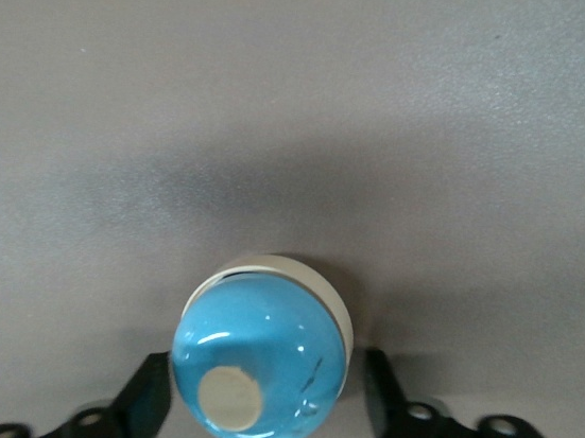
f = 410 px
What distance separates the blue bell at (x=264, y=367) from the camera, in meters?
0.123
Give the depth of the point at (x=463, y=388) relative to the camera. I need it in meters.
0.150
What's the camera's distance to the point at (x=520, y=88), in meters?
0.129
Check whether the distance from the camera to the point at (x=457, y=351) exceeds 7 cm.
yes
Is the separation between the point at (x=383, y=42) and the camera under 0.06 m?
no
